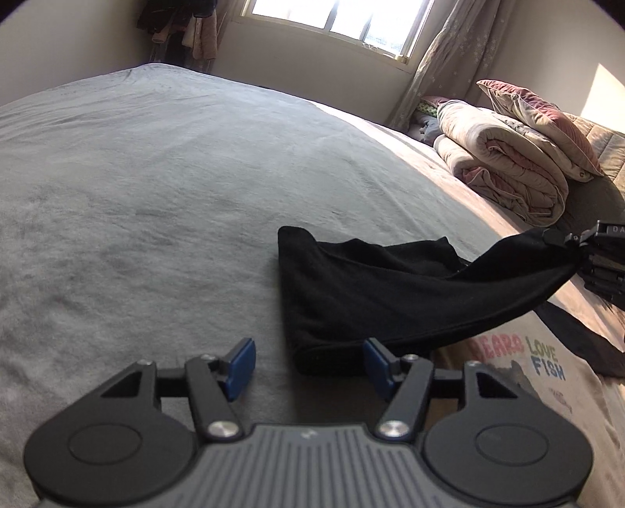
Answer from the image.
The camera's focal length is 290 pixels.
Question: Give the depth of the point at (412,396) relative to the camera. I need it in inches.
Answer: 2.9 inches

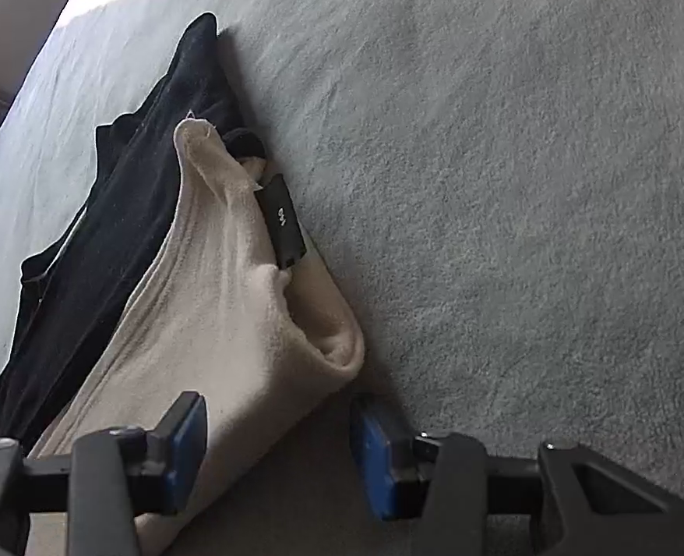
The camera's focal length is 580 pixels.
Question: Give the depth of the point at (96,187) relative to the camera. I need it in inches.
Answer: 15.9 inches

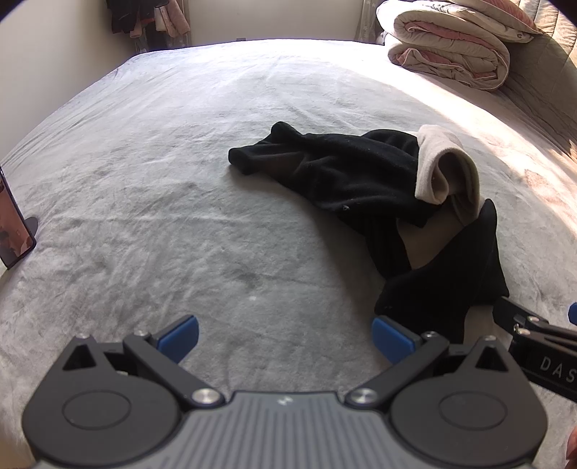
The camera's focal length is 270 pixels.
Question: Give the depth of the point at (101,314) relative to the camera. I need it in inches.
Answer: 8.4 inches

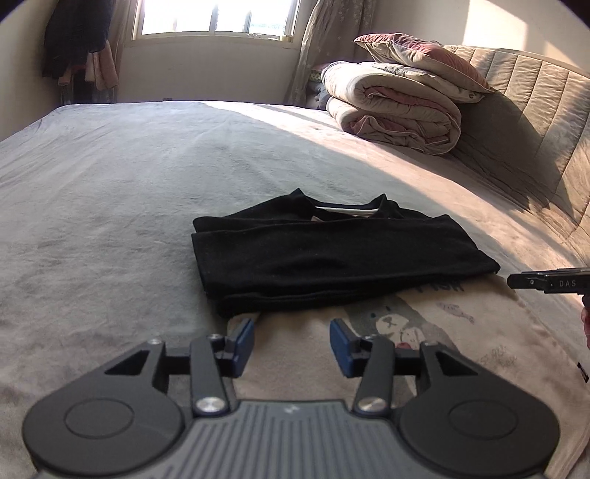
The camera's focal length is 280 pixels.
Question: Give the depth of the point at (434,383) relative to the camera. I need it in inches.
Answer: 2.5 inches

